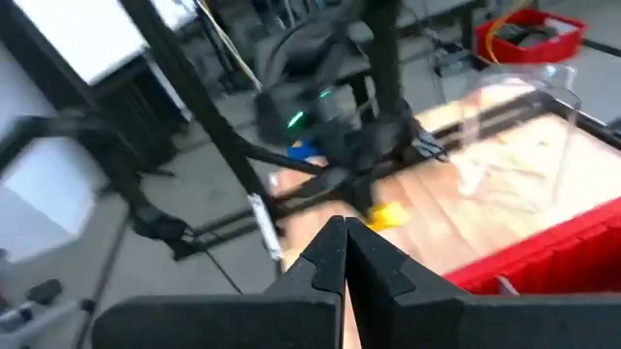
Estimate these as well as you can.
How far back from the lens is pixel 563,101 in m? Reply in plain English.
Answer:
The range from the camera to pixel 563,101 is 0.739 m.
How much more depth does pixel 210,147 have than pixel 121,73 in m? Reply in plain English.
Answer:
The depth gap between pixel 121,73 and the farther pixel 210,147 is 0.485 m.
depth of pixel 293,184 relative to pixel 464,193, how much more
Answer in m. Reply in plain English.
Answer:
The camera's distance to pixel 293,184 is greater than its distance to pixel 464,193 by 0.203 m.
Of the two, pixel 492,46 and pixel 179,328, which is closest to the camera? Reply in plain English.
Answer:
Comparing how far pixel 492,46 and pixel 179,328 are from the camera, the nearer is pixel 179,328.
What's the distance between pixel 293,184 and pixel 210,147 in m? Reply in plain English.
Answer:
Pixel 210,147 lies at a distance from pixel 293,184 of about 2.127 m.
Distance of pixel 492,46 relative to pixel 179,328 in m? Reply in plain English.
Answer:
The distance separating pixel 179,328 and pixel 492,46 is roughly 2.786 m.
